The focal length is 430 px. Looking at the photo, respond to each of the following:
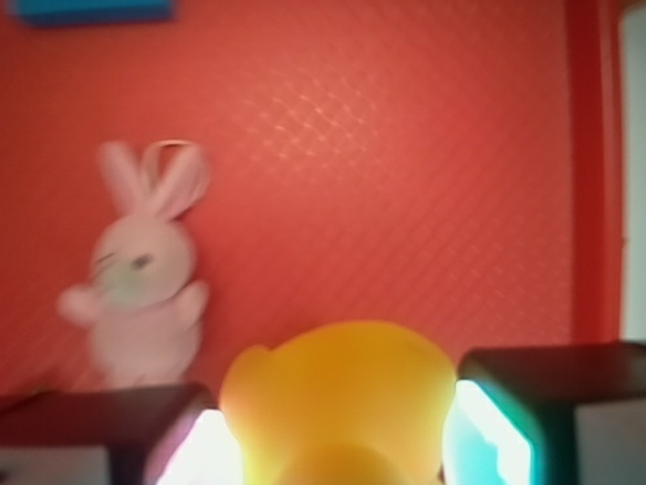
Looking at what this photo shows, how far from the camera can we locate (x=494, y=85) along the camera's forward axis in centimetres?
18.5

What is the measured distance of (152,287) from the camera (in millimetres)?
155

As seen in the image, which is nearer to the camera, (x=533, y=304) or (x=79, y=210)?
(x=79, y=210)

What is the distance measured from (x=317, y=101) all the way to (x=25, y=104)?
117 mm

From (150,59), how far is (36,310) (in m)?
0.12

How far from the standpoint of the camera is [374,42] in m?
0.18

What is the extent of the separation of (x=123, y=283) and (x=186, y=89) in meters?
0.08

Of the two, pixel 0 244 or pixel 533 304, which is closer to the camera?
pixel 0 244

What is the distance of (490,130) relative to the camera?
189 mm

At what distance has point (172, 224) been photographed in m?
0.17

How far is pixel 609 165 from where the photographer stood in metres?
0.18

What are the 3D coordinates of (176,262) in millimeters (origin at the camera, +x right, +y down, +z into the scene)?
(-54, 7, 160)

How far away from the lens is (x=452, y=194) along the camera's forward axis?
0.19m

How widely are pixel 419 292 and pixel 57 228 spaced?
0.521ft

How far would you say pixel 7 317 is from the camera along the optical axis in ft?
0.59

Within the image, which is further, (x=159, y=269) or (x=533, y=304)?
(x=533, y=304)

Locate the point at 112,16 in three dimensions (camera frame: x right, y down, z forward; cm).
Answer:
(-8.0, -8.6, 16.0)

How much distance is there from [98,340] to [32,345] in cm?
4.9

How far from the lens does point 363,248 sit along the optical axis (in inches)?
7.56

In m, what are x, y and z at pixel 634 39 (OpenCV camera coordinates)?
(0.150, -0.097, 0.190)

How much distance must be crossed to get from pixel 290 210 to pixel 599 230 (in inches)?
5.58
